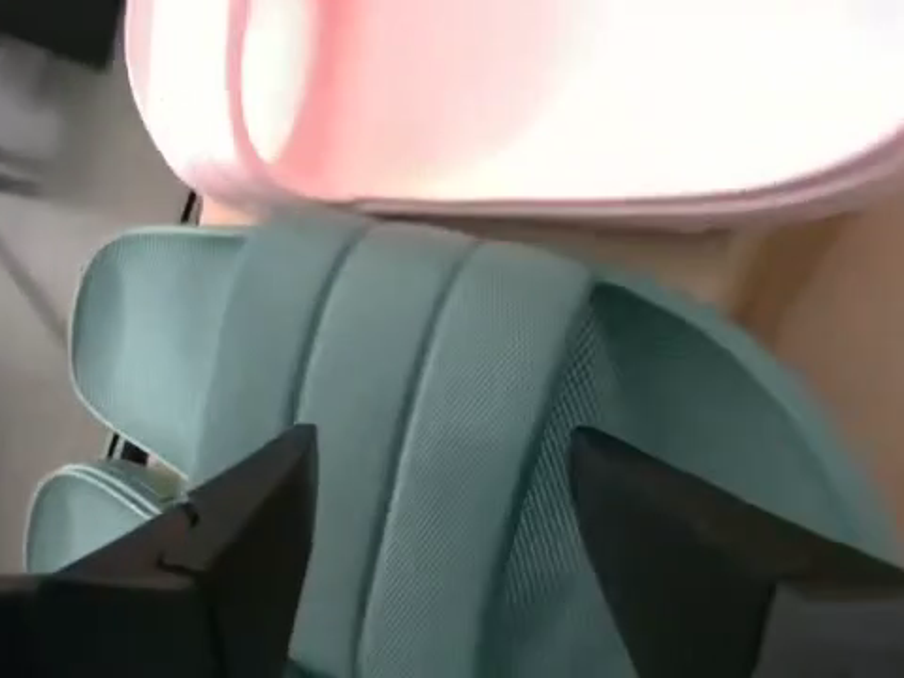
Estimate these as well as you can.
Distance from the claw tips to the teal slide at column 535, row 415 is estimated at 0.017 m.
